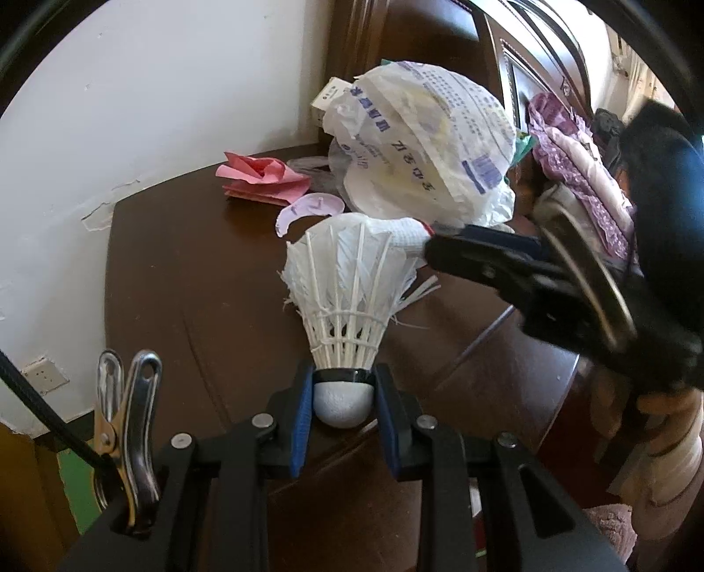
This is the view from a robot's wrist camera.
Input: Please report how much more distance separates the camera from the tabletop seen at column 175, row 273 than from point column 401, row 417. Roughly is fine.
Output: 3 inches more distance.
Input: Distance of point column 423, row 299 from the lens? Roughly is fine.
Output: I'd estimate 7 inches.
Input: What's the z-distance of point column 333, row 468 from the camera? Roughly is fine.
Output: It's 4 inches away.
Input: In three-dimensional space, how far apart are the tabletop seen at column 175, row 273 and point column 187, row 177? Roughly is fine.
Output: That's roughly 7 inches.
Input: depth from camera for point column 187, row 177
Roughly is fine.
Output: Depth: 10 inches.
